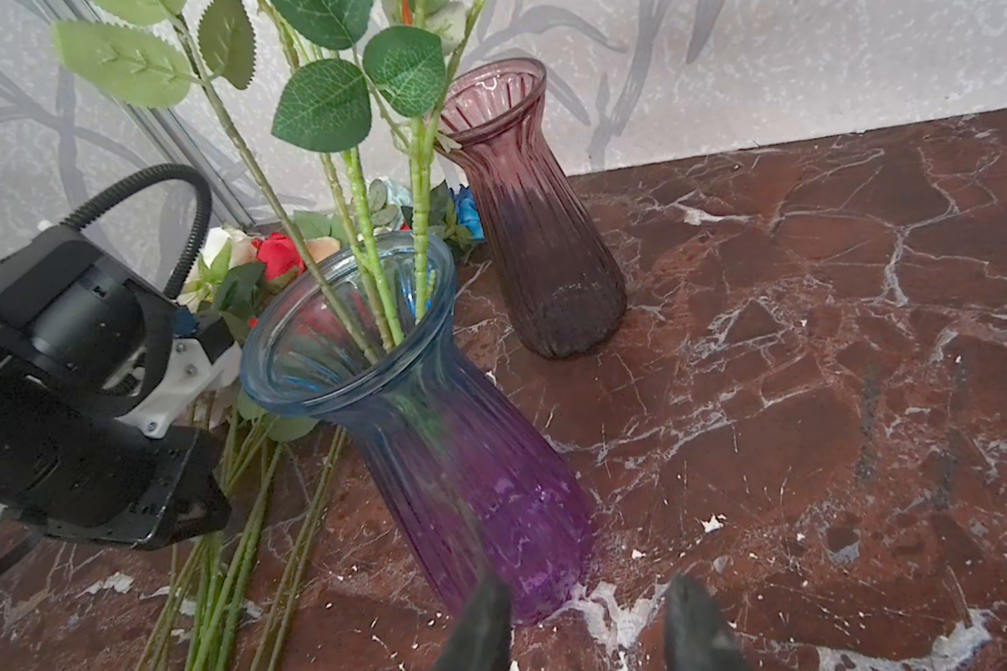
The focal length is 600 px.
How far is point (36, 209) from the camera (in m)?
0.72
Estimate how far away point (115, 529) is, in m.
0.35
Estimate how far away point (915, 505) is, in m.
0.35
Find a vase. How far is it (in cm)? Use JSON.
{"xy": [564, 286], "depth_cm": 46.8}
